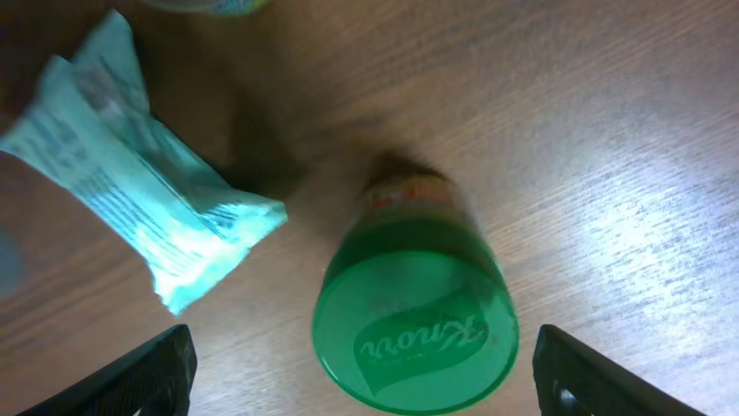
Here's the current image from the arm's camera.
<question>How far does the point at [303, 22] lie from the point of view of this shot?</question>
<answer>Roughly 6.5 in.</answer>
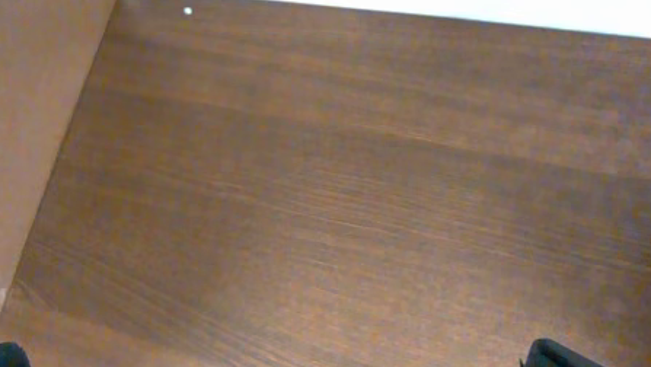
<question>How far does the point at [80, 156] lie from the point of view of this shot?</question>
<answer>Roughly 22.4 in.</answer>
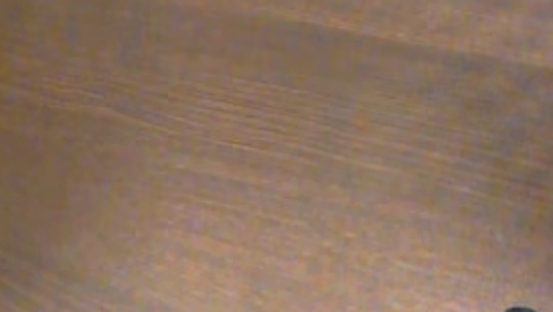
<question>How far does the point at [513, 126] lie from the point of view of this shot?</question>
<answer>Roughly 19.4 in.</answer>
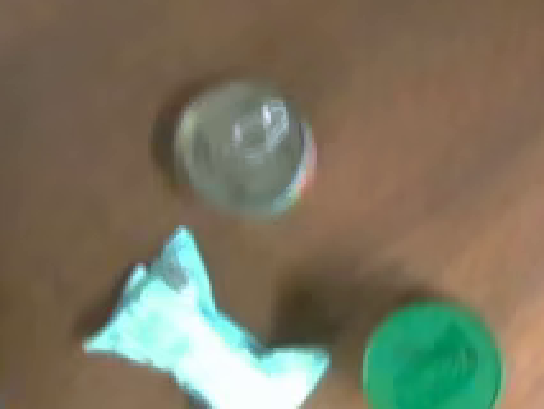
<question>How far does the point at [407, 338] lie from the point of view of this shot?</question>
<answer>Roughly 15.5 in.</answer>
